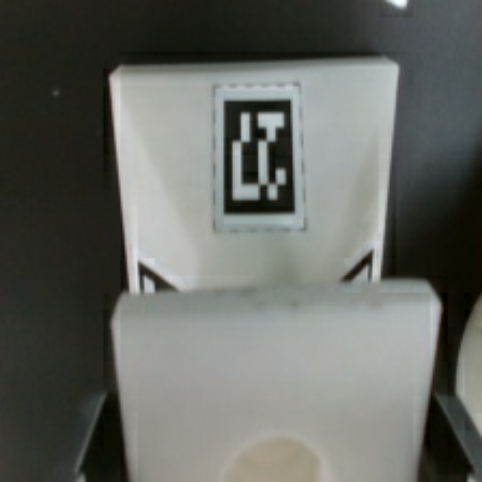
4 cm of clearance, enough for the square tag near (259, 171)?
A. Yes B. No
A.
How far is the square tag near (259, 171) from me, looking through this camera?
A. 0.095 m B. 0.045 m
A.
